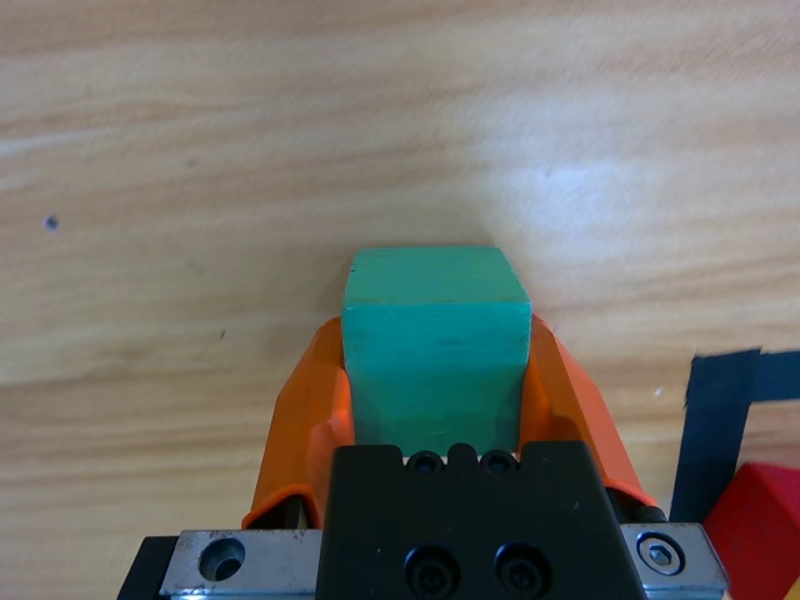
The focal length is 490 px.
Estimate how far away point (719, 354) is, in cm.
15.2
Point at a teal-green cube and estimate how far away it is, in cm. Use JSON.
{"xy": [434, 315], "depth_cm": 10.8}
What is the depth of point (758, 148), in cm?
12.5
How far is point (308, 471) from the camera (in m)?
0.09
